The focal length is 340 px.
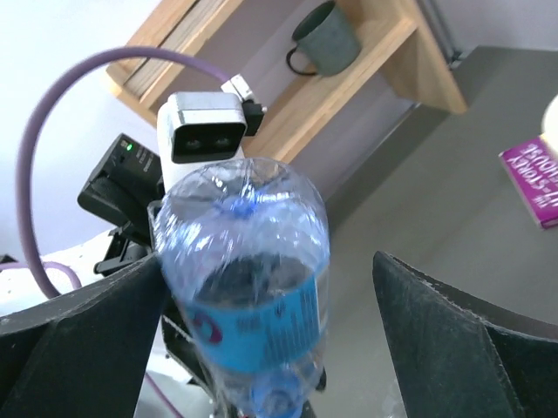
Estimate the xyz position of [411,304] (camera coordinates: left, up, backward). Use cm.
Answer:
(-4.2, -2.9, -10.8)

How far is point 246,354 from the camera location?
0.12 m

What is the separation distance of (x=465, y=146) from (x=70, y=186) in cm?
73.6

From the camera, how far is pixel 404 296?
0.373 feet

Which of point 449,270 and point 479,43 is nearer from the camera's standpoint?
point 449,270

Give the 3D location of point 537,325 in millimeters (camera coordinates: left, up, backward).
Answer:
(-57, -25, -74)

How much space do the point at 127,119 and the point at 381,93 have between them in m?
0.55

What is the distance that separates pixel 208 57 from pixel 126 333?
635 mm

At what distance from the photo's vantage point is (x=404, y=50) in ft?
2.00

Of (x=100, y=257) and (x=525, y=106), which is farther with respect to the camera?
(x=525, y=106)

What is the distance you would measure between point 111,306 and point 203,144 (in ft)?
0.41

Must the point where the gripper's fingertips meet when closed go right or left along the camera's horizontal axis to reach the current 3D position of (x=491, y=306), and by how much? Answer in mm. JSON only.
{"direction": "right", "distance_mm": 60}

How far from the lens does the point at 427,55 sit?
0.57 metres

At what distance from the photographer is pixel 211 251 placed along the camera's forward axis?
0.11 meters

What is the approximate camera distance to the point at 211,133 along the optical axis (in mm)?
194

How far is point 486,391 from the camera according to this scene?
0.07m

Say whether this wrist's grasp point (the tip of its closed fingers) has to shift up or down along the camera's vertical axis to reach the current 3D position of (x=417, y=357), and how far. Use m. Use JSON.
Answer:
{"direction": "down", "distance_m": 0.025}

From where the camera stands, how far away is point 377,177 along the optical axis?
2.304 ft

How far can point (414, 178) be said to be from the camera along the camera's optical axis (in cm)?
63.3

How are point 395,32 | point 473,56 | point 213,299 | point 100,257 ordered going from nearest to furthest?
point 213,299, point 100,257, point 395,32, point 473,56

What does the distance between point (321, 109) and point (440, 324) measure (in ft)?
1.69

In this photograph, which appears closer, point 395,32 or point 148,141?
point 395,32

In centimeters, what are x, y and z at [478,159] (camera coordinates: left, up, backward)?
(-33.2, 8.7, -56.4)

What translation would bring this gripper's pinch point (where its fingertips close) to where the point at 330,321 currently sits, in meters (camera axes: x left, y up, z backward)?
(-0.093, -0.168, -0.436)

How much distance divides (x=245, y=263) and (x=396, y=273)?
5.4cm

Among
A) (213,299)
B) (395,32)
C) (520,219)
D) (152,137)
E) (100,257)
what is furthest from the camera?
(152,137)

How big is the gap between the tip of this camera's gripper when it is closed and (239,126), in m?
0.09
